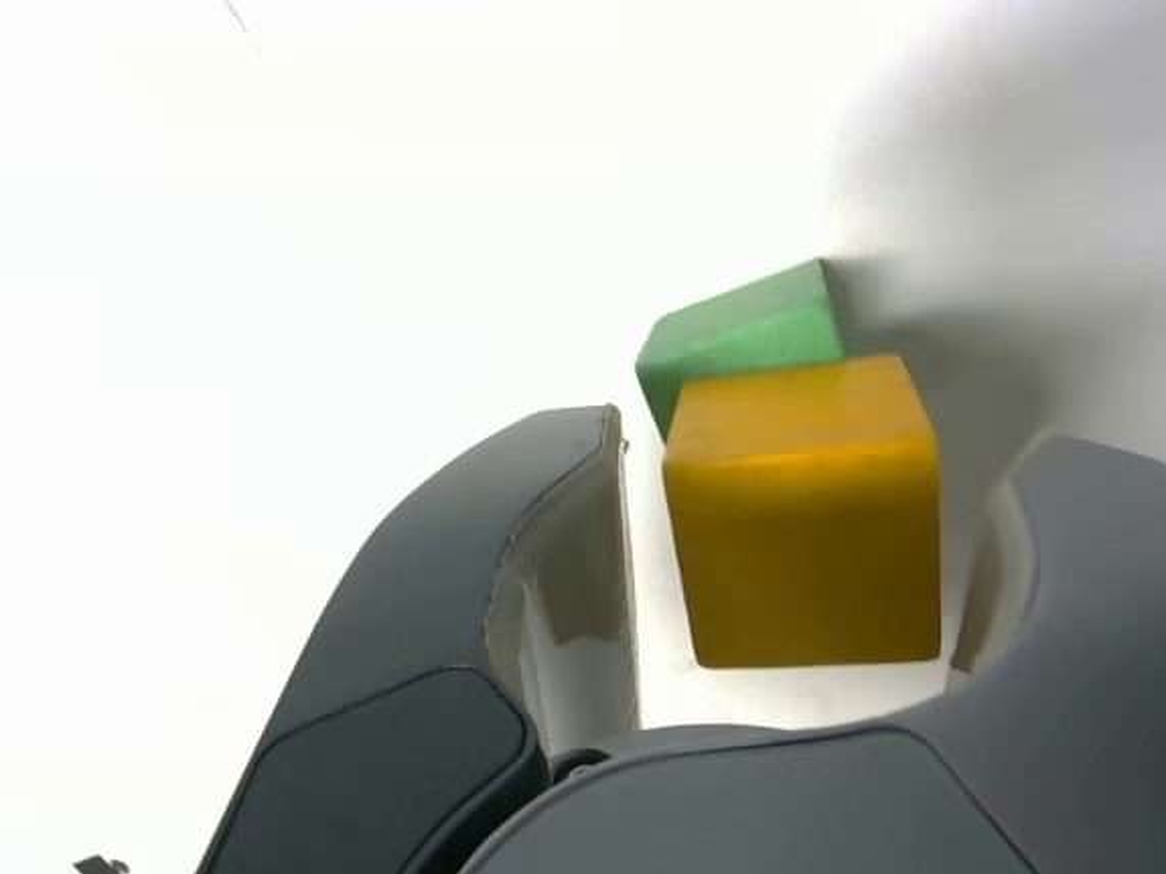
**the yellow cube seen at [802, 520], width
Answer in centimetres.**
3.8

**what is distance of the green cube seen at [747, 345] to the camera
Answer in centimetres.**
15.1

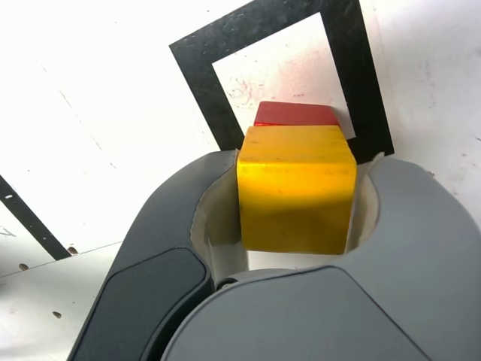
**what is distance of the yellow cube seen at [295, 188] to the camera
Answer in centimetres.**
9.8

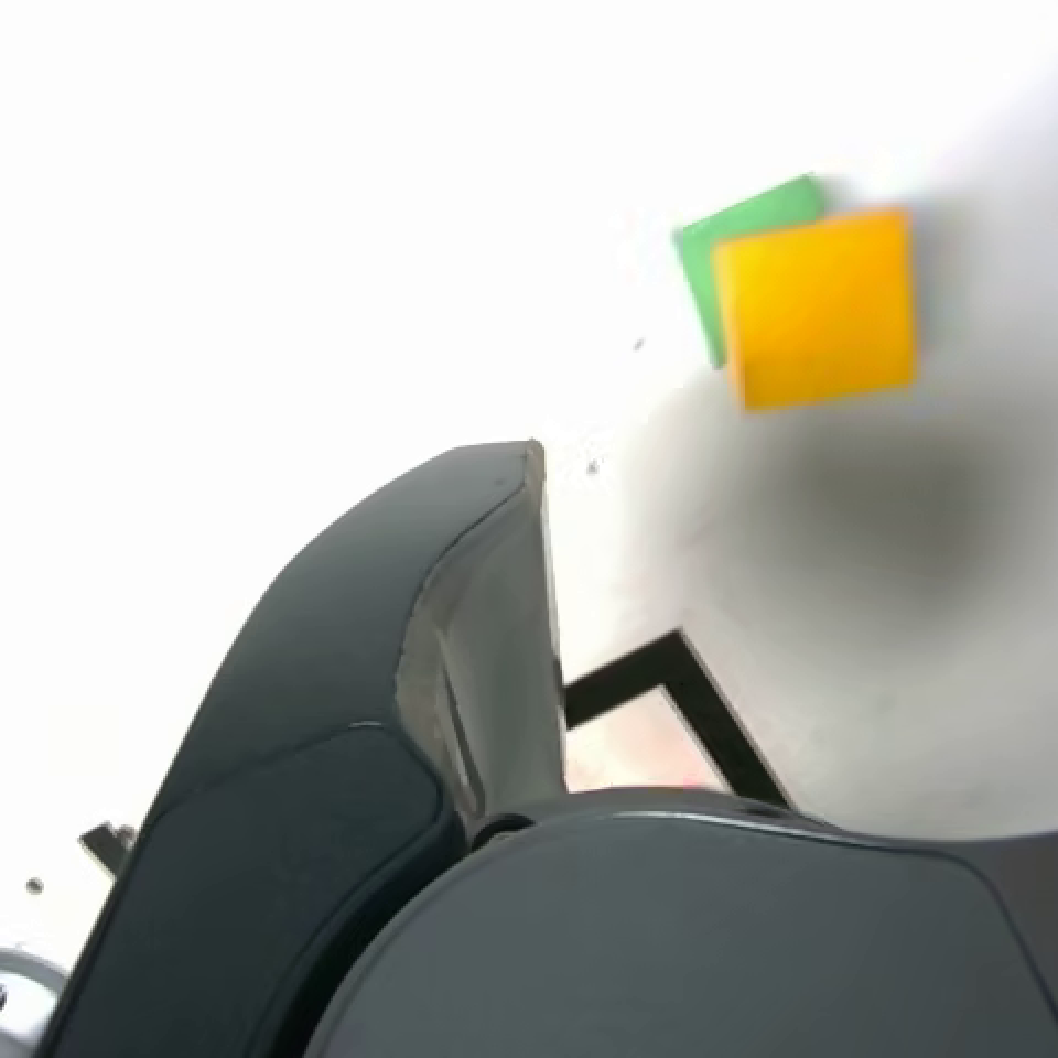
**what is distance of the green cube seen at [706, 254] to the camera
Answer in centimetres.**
23.3

